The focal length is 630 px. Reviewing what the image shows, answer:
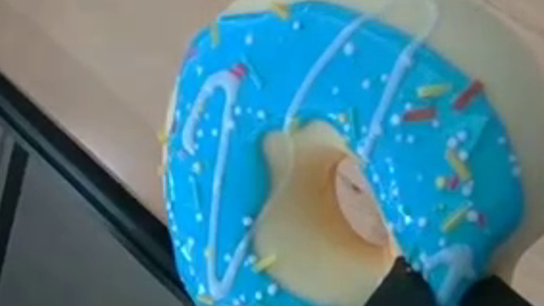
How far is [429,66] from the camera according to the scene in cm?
8.8

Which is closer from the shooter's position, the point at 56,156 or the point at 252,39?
the point at 252,39

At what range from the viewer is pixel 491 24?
93mm

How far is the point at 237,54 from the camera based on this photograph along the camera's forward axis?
0.352ft

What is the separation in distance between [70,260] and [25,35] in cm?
159.5

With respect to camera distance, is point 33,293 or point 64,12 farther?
point 33,293

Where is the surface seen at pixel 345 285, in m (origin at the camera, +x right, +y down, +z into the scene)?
(0.013, 0.024, 0.110)

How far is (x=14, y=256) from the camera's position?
6.842 ft

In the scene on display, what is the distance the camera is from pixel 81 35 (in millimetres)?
371

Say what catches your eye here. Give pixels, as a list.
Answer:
- blue-iced donut (343, 195)

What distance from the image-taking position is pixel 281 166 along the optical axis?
0.362ft

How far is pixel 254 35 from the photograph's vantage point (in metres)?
0.105

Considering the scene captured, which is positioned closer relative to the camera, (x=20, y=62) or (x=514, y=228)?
(x=514, y=228)

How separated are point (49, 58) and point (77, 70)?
2.7cm

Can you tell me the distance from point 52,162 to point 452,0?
351 millimetres

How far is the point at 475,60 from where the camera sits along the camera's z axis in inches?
3.48

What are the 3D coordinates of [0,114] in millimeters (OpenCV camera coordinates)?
(-169, -24, 433)

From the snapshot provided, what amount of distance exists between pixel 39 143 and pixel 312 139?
341mm
